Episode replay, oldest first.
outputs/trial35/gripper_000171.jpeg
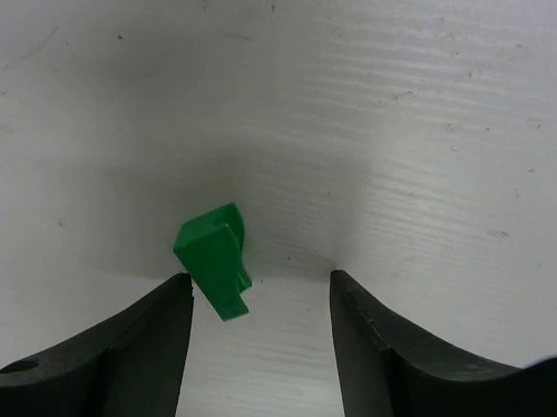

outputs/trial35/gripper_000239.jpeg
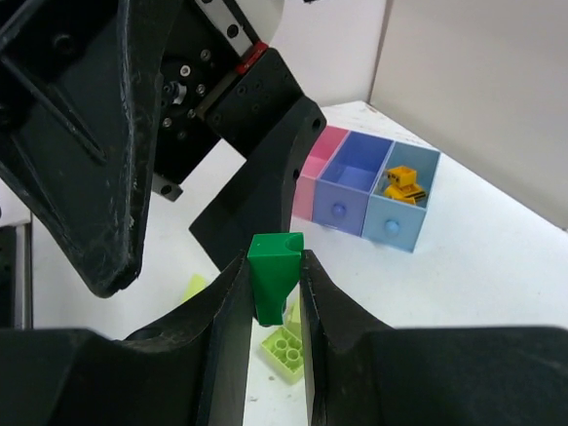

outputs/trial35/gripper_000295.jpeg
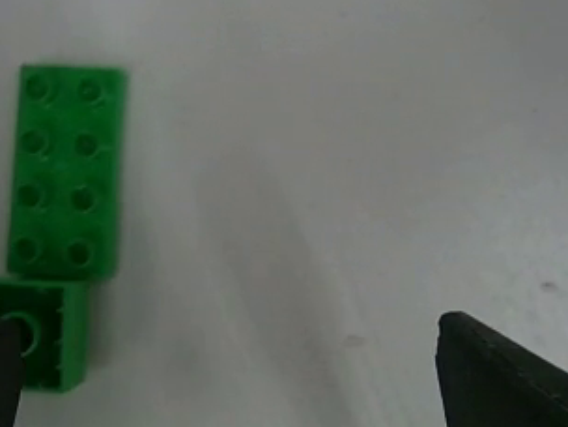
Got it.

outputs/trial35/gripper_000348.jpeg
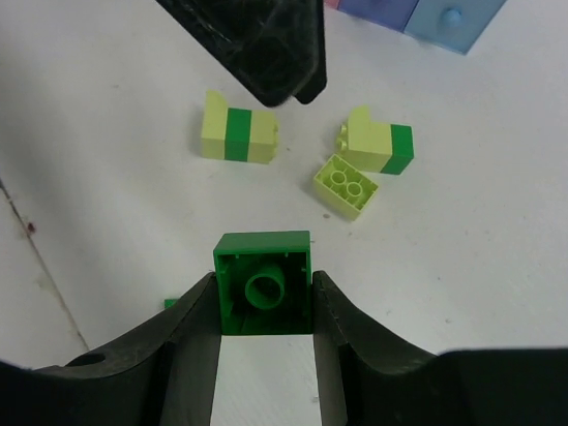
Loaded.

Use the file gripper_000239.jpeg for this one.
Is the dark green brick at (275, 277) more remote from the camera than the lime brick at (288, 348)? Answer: No
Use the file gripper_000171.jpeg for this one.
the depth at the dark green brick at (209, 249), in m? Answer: Around 0.131 metres.
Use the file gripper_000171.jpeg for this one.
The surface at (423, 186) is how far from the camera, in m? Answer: The depth is 0.137 metres.
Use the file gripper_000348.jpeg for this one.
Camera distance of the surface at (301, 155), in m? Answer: The surface at (301, 155) sits about 0.366 metres away.
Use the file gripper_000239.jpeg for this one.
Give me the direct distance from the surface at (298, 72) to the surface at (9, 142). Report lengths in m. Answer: About 0.750 metres apart.
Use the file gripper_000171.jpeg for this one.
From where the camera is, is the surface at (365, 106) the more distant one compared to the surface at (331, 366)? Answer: No
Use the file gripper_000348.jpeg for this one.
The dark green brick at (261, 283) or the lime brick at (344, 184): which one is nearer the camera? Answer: The dark green brick is nearer the lens.
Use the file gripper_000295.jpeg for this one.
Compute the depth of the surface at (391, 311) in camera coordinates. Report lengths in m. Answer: Depth: 0.222 metres.
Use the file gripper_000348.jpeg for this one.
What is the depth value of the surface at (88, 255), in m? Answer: Roughly 0.303 metres.
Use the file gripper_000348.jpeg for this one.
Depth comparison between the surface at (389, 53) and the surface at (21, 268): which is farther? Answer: My answer is the surface at (389, 53).
